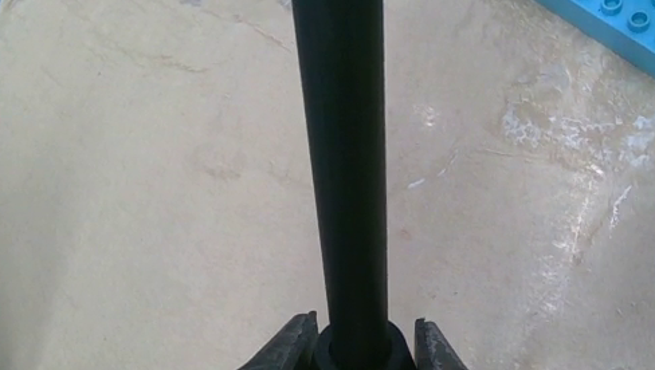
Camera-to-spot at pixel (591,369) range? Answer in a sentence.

It's about 230 mm away.

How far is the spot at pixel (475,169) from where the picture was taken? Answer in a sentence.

The depth is 285 mm.

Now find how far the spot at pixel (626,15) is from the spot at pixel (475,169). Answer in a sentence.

I get 101 mm.

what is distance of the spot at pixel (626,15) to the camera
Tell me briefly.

266 mm, roughly.

